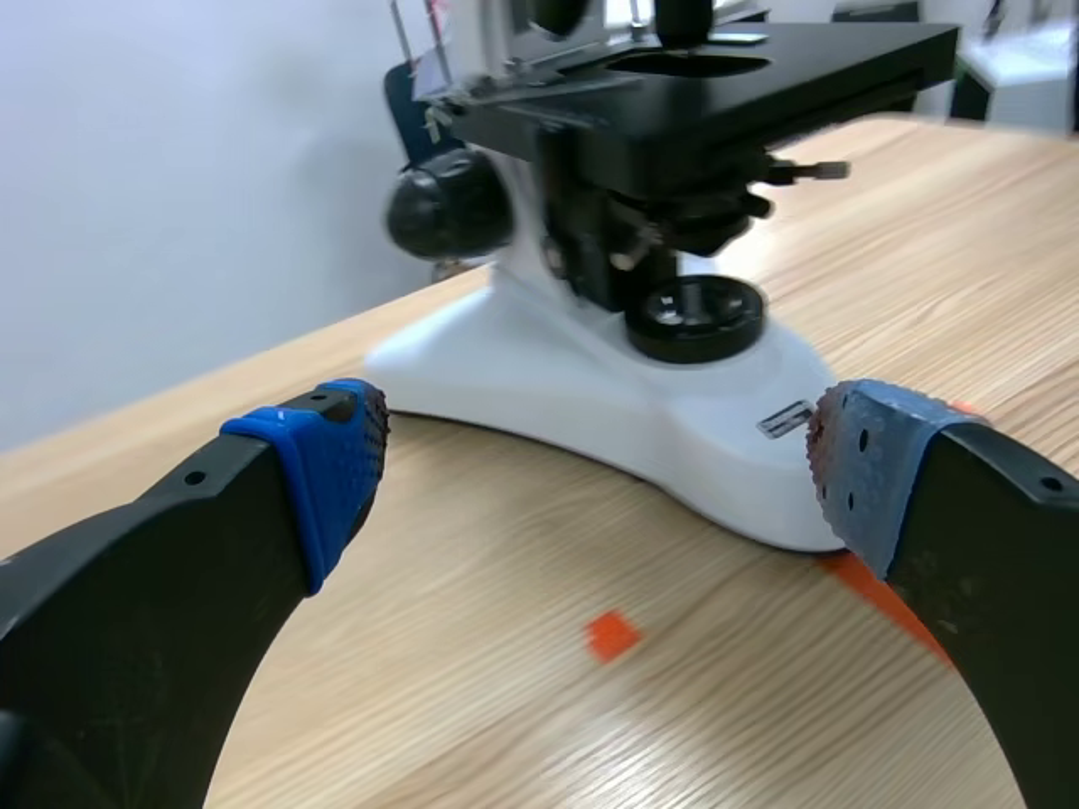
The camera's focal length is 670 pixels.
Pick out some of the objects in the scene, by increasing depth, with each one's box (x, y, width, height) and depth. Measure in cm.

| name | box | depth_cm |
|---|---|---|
| white and black microscope | [364, 0, 594, 553] | 19.9 |
| orange tape | [587, 610, 54, 52] | 27.0 |
| orange tape | [821, 553, 128, 108] | 27.5 |

